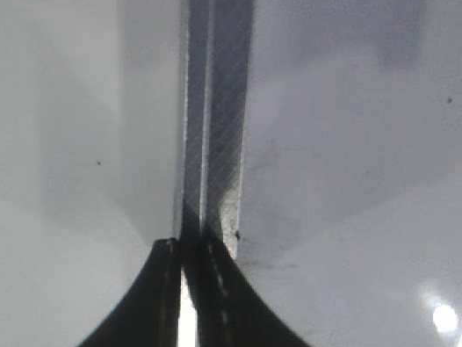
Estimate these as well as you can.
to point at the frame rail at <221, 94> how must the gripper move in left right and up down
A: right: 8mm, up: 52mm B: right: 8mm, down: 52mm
A
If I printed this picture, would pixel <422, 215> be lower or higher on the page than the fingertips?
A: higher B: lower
A
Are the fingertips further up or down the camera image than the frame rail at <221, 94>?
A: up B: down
B
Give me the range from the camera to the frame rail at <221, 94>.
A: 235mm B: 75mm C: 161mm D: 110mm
D
